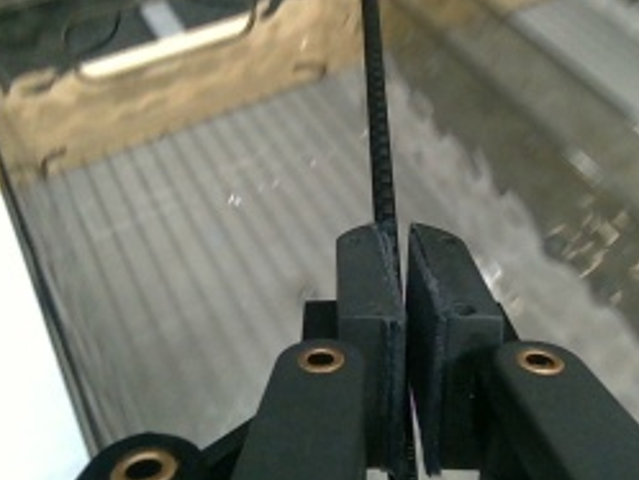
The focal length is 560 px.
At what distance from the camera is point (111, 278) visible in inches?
9.14

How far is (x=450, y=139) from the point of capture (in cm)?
24.2

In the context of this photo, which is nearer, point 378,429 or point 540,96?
point 378,429

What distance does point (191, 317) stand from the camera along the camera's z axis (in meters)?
0.222

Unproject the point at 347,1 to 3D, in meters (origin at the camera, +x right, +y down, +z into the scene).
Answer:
(0.014, -0.118, 0.272)

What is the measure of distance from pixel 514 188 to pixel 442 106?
0.048 metres

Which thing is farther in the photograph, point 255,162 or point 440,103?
point 255,162

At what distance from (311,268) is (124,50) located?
13.0 centimetres

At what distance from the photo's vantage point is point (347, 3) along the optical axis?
27.3 cm

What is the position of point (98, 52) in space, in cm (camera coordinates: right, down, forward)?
(-9.7, -8.3, 24.9)

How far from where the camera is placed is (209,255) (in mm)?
238

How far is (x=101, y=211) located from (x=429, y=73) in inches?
6.18

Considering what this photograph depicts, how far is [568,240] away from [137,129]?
0.669ft

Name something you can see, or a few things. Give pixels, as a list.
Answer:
- chopstick [378,121]

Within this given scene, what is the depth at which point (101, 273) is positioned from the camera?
9.21 inches

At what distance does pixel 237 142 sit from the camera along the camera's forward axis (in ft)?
0.896

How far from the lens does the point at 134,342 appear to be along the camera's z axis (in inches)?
8.53

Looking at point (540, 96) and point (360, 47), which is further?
point (360, 47)
